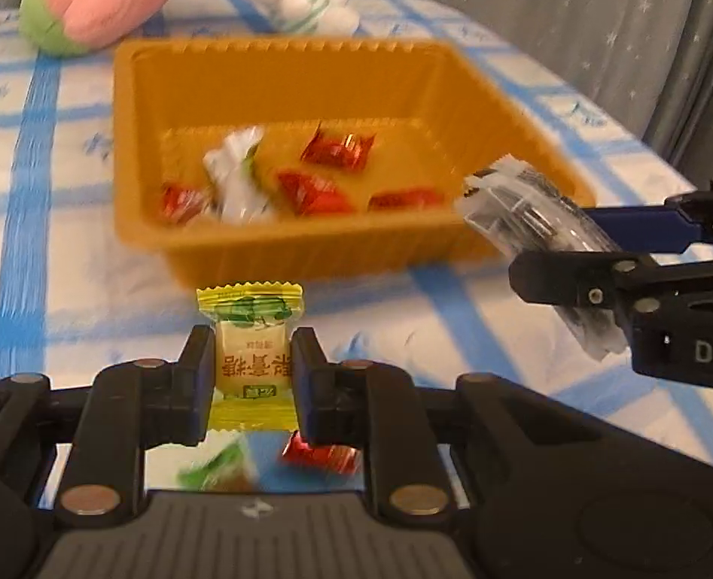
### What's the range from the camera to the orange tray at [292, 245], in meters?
0.274 m

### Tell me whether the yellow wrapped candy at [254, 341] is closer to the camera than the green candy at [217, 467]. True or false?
true

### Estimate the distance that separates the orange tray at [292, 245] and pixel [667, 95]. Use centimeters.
134.5 cm

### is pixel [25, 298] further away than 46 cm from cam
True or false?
false

